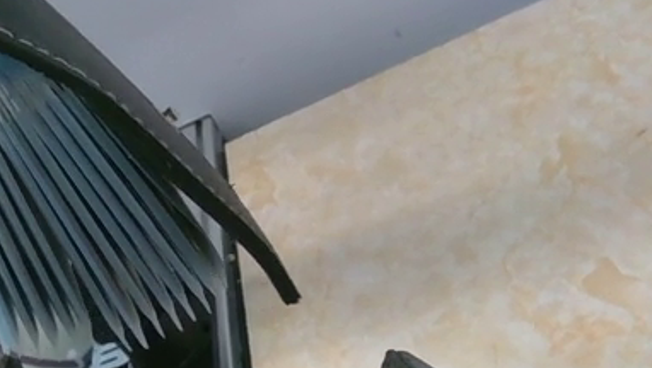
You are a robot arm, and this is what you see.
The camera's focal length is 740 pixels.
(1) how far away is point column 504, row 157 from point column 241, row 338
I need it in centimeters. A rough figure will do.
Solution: 25
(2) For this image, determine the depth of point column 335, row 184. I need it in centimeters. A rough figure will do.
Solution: 65
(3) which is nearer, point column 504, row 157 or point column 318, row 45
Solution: point column 504, row 157
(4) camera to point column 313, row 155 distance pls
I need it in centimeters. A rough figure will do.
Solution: 69
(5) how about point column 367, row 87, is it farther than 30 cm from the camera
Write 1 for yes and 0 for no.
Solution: 1
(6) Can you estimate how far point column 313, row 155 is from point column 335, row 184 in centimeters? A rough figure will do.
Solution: 5
